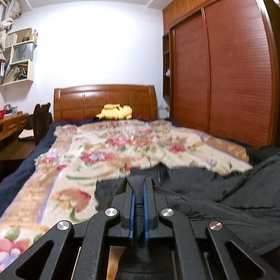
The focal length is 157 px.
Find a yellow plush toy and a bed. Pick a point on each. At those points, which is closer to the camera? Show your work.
Yellow plush toy: at (115, 111), depth ≈ 184.9 cm
Bed: at (22, 182), depth ≈ 53.8 cm
Compare the depths: 53.8 < 184.9
Closer to the camera: bed
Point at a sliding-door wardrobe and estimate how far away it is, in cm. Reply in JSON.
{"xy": [224, 76], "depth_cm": 107.2}
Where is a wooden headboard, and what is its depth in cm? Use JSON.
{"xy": [106, 98], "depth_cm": 194.6}
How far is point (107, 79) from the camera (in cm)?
195.8
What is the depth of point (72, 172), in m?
0.677
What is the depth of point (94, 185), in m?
0.583
